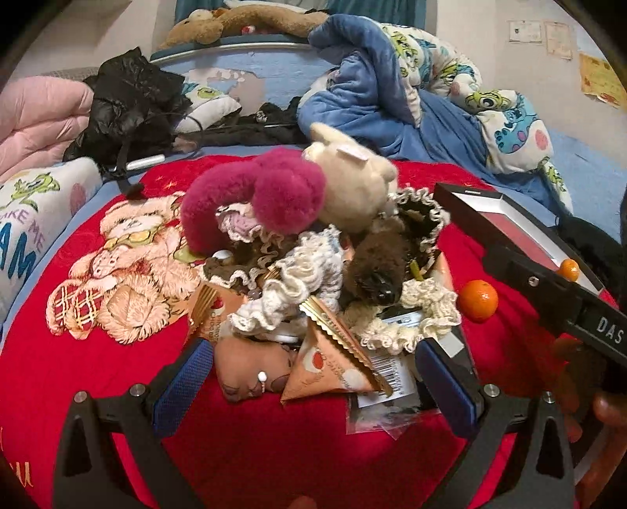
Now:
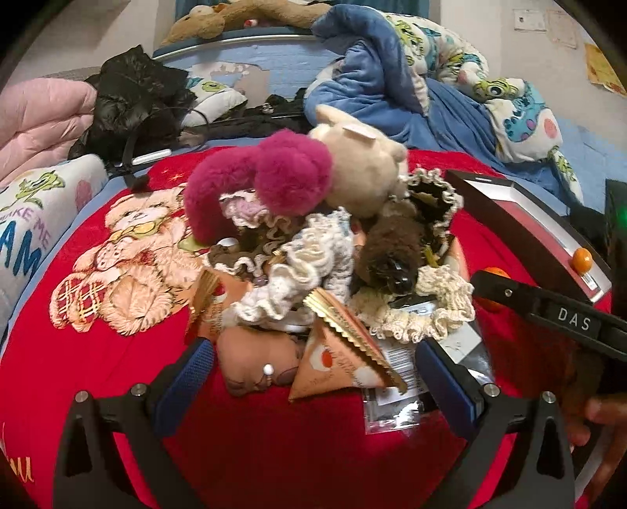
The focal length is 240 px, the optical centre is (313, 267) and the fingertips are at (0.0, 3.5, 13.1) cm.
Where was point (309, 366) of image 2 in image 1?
[301, 368]
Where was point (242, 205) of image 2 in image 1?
[238, 220]
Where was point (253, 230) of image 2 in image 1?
[248, 244]
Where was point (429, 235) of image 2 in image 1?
[416, 250]
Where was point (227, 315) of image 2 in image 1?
[224, 326]
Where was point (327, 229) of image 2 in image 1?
[318, 247]
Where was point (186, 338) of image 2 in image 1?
[184, 347]
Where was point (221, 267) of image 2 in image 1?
[217, 279]
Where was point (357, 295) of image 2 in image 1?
[349, 310]
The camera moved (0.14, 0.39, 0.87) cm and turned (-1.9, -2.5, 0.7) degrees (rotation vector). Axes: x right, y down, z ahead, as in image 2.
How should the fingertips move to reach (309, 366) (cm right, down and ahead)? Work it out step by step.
In image 1: (301, 368)
Lens distortion: small
Corrected for the turn = (301, 368) rotated by (1.9, 2.5, -0.7) degrees = (313, 359)
Shift in y = 359 - 366 = -7 px, too small to triangulate
Depth by eye: about 9.6 cm
Right of the camera: about -0.2 cm
Down from the camera: about 4.2 cm
From the fingertips = (right, down, depth) - fingertips = (-0.2, 4.2, 9.6) - (0.0, 3.5, 13.1) = (-0.2, 0.7, -3.5) cm
Is that point where the fingertips would close? maybe
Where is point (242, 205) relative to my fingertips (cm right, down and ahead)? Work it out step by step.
In image 1: (238, 220)
Lens distortion: small
Corrected for the turn = (238, 220) rotated by (1.9, 2.5, -0.7) degrees = (248, 213)
Shift in y = 213 - 205 = 8 px, too small to triangulate
Depth by eye: about 16.7 cm
Right of the camera: about -5.2 cm
Down from the camera: about -4.6 cm
From the fingertips = (right, down, depth) - fingertips = (-5.2, -4.6, 16.7) - (0.0, 3.5, 13.1) = (-5.2, -8.1, 3.6) cm
Is that point where the fingertips would close? no
